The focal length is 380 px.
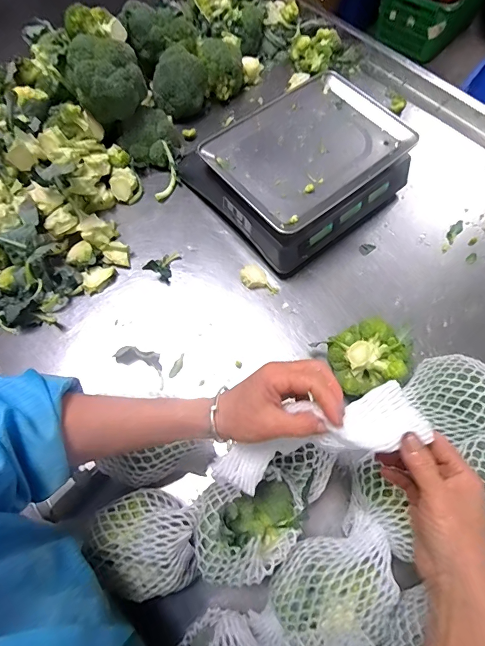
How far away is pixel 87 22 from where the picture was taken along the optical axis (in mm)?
710

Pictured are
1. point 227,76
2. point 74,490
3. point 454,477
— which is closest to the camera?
point 454,477

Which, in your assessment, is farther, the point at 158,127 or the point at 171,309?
the point at 158,127

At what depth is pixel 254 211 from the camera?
635 mm

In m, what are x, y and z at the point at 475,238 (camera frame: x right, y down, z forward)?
(0.428, -0.156, 0.697)

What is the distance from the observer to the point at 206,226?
727 millimetres

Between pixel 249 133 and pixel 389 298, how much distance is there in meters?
0.384

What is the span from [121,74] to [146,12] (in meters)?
0.217

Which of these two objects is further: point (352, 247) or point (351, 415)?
point (352, 247)

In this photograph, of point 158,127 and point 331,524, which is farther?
point 158,127

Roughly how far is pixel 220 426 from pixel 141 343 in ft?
1.089

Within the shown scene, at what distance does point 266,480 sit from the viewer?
44.0 cm

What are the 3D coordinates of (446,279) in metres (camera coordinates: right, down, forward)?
(0.361, -0.077, 0.671)

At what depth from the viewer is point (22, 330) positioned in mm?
635

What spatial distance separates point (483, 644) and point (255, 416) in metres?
0.217

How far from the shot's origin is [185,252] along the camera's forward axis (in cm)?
70.4

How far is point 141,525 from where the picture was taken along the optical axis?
42.4 cm

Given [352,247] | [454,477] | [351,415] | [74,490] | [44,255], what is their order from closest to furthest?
1. [454,477]
2. [351,415]
3. [74,490]
4. [44,255]
5. [352,247]

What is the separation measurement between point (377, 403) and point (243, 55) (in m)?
0.854

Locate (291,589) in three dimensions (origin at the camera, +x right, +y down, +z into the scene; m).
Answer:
(0.053, 0.291, 0.412)

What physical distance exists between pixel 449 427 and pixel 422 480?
0.720ft

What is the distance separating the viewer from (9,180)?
0.652 meters

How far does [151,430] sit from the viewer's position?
1.165 ft
